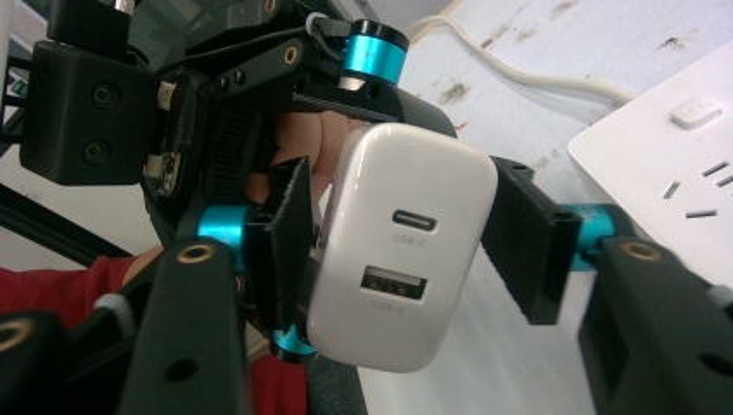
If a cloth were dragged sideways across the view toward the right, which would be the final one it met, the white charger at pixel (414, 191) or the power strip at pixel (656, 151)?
The power strip.

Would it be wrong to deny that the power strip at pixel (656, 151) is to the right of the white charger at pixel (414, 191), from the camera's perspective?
Yes.

